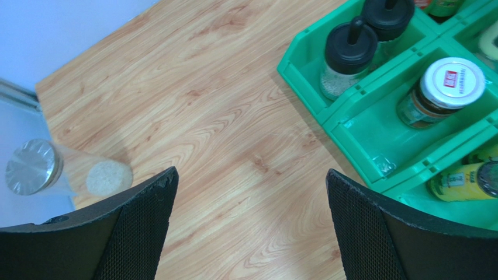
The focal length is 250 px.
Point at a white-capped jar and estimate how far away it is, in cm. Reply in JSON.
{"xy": [450, 87], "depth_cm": 28.5}
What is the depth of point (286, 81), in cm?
40.5
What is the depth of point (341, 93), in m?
0.37
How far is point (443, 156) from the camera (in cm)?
28.8
